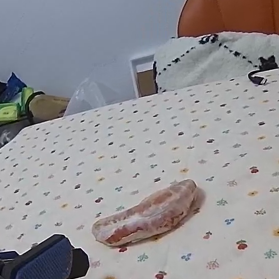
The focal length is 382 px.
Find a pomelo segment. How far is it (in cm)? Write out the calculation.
Location: (148, 213)
Edges: (141, 200), (158, 235)
Size in pixels = √((158 − 141)² + (235 − 200)²) = 39 px
True size ≈ 2.8 cm
Depth = focal length × true size / size in pixels = 382 × 2.8 / 39 = 27.4 cm
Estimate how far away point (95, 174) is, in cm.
38.2
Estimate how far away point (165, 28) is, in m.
1.678
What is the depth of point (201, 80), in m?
0.860
